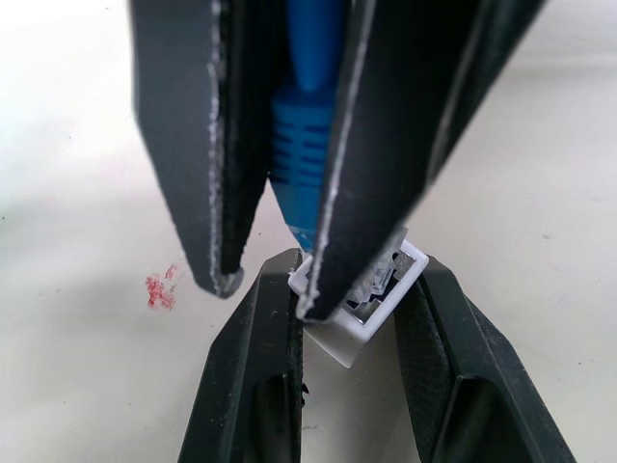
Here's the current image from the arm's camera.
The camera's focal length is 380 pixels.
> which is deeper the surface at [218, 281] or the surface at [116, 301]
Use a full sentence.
Looking at the surface at [218, 281] and the surface at [116, 301], the one further back is the surface at [116, 301].
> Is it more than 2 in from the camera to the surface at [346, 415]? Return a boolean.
true
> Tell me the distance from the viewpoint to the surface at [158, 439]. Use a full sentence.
The camera's distance to the surface at [158, 439] comes out to 3.3 in.
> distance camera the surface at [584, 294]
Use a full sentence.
The range from the camera to the surface at [584, 294] is 3.9 in.
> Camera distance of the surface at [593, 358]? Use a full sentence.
The surface at [593, 358] lies at roughly 3.5 in from the camera.
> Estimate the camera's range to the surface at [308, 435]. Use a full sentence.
Relative to the camera, the surface at [308, 435] sits at a depth of 3.2 in.
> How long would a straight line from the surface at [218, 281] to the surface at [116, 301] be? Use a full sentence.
Between the surface at [218, 281] and the surface at [116, 301], the distance is 2.5 in.
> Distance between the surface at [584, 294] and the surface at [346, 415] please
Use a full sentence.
The segment joining the surface at [584, 294] and the surface at [346, 415] has a length of 2.8 in.
